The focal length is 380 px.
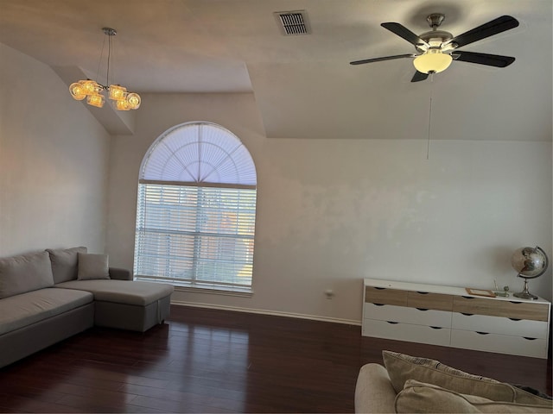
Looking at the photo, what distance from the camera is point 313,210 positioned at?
16.9 ft

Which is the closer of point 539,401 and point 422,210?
point 539,401

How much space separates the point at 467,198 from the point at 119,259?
196 inches

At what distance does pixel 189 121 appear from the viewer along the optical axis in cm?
548

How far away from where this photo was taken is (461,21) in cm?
292

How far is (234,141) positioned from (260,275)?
6.47 feet

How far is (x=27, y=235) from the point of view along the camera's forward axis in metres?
4.36

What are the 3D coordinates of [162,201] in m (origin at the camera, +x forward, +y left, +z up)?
(5.69, 1.73, 0.08)

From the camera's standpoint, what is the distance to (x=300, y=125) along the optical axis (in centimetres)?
490

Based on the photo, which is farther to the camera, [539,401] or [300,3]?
[300,3]

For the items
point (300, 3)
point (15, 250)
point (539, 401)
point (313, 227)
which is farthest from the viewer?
point (313, 227)

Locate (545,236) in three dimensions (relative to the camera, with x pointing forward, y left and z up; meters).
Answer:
(4.56, -3.26, -0.36)

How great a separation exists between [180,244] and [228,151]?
1571mm

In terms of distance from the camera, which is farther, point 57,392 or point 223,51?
point 223,51

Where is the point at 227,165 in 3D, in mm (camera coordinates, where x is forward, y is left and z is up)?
(5496, 713, 612)

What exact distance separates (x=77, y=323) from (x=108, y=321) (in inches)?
13.4

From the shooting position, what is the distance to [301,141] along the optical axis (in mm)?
5164

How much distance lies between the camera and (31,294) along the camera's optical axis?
3861 mm

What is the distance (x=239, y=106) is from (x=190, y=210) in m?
1.69

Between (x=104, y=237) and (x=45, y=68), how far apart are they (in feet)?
8.04

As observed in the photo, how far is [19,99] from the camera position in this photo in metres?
4.15

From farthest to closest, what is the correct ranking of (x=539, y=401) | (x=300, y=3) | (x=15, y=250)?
1. (x=15, y=250)
2. (x=300, y=3)
3. (x=539, y=401)

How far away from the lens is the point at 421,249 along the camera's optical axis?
4852 millimetres
